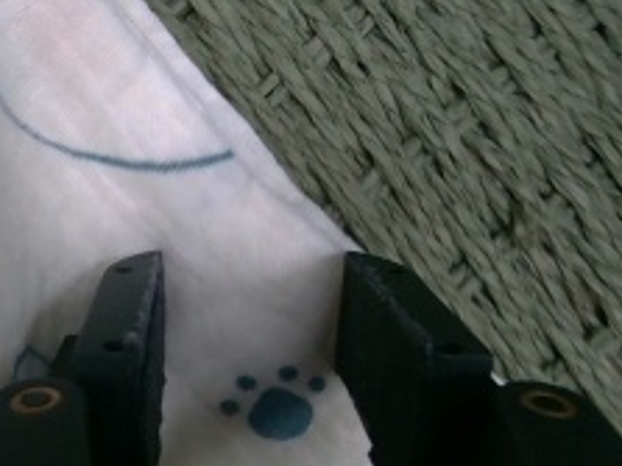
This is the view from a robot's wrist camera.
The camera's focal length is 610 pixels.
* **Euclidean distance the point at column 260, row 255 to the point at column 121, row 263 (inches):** 1.1
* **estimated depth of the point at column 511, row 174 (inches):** 5.0
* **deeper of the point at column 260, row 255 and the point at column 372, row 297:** point at column 260, row 255
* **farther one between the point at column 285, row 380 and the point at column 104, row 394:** point at column 285, row 380
